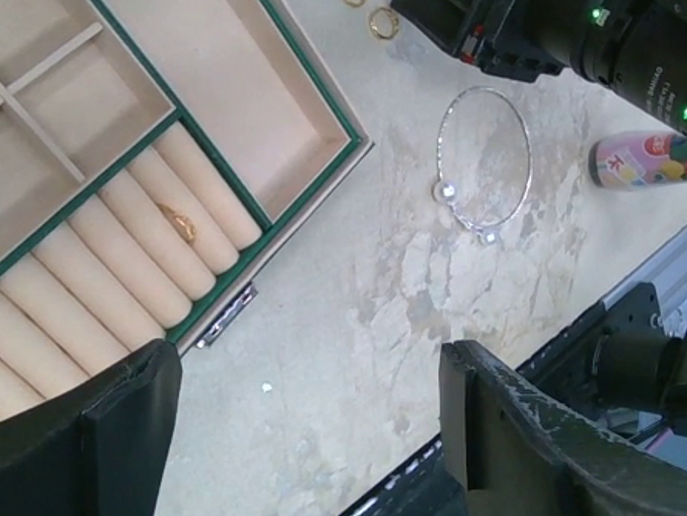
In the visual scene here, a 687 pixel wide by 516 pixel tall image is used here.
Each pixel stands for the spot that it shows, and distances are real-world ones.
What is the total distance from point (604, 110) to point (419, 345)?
288 millimetres

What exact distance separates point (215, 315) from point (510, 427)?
0.639 feet

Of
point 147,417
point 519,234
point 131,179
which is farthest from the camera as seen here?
point 519,234

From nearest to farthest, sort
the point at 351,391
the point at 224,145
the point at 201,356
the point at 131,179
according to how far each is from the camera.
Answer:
the point at 131,179
the point at 224,145
the point at 201,356
the point at 351,391

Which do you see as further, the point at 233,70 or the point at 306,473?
the point at 306,473

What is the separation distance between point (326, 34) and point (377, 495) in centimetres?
28.2

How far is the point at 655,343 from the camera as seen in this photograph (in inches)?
20.21

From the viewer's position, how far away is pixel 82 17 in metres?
0.253

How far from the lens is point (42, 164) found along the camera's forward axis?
9.90 inches

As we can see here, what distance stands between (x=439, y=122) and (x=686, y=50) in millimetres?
195

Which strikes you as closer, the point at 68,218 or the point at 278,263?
the point at 68,218

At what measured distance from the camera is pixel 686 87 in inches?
10.53

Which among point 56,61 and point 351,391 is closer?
point 56,61

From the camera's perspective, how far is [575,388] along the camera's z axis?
1.748 feet

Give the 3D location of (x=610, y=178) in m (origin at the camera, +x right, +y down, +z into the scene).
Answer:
(0.222, -0.066, 0.546)

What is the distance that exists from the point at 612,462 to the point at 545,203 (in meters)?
0.462

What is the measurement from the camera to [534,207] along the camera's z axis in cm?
51.3

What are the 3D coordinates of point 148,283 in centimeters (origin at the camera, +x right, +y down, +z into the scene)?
(-7.8, 1.0, 26.7)

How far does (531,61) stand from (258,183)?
0.163m

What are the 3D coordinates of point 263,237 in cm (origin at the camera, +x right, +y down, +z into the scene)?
(-3.6, -0.9, 29.7)

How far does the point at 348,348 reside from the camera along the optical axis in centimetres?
40.2

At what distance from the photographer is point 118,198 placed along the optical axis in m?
0.258

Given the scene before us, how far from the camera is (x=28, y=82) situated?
23.6 cm
